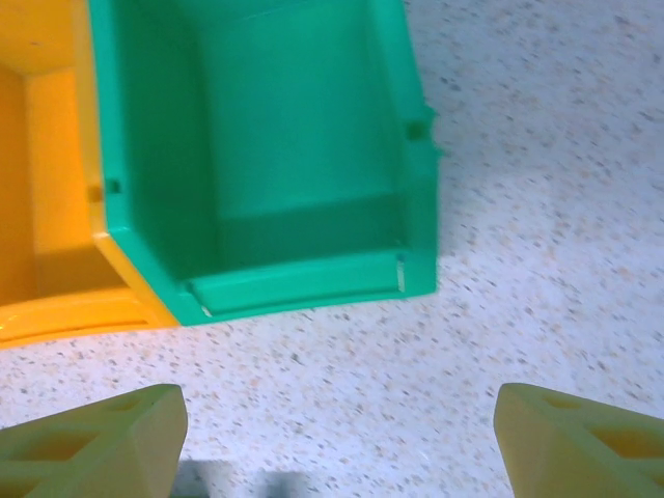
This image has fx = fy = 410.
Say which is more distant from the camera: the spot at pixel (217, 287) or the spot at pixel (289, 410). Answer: spot at pixel (289, 410)
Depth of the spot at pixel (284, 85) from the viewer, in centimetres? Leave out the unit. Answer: 22
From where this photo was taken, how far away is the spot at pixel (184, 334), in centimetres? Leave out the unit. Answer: 23
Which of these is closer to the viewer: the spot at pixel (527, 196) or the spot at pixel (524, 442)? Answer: spot at pixel (524, 442)
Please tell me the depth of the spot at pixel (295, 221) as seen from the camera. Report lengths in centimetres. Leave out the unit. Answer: 22
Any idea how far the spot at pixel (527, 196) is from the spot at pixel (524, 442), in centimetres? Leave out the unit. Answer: 15
